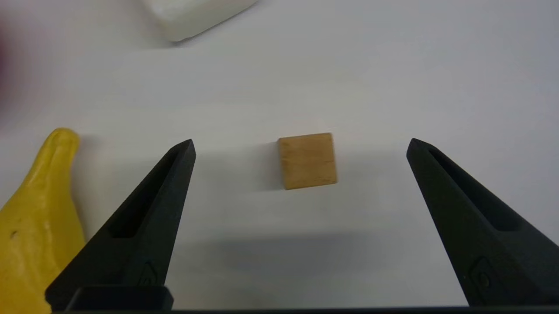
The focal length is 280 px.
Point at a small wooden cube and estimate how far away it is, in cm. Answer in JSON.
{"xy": [307, 160], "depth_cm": 14.9}
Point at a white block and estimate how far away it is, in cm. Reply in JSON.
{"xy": [191, 15], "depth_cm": 15.8}
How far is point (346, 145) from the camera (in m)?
0.182
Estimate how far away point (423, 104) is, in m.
0.180
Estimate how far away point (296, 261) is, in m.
0.182
